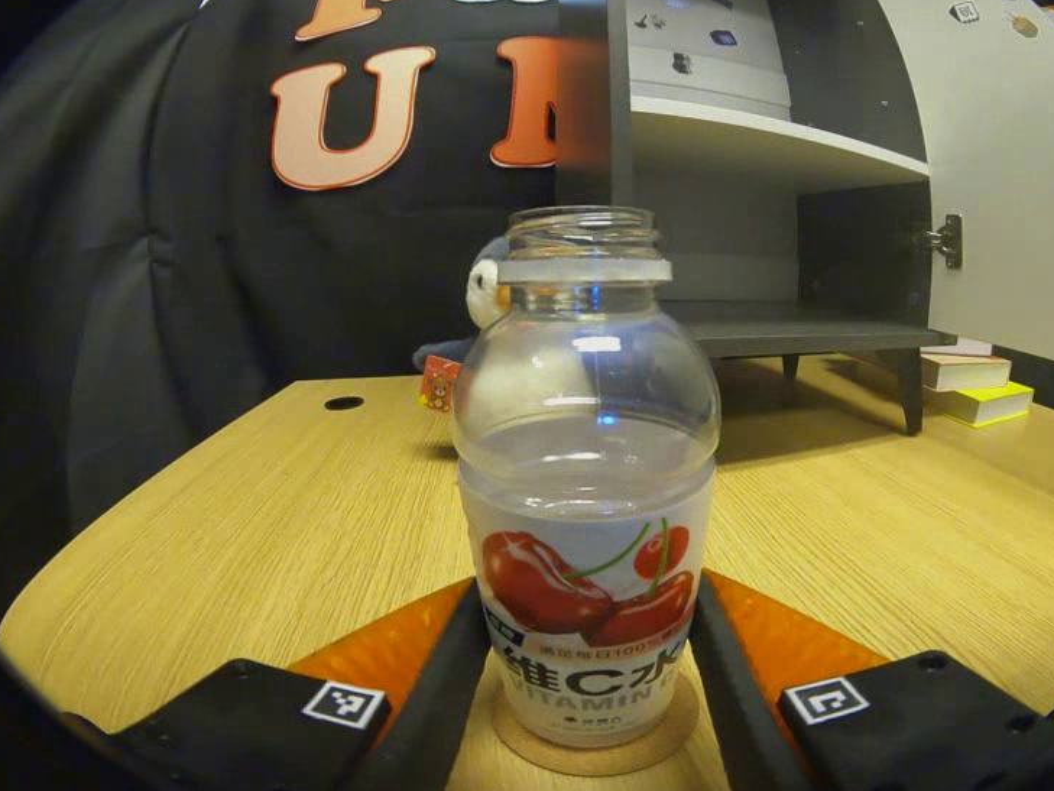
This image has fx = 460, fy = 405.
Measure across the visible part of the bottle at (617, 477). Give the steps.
Physical span ~ 5.8 cm
Opposite edges: (459, 477), (712, 477)
Span in pixels = 712 - 459 = 253 px
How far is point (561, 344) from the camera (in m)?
0.093
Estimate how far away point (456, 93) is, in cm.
60.7
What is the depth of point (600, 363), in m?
0.092
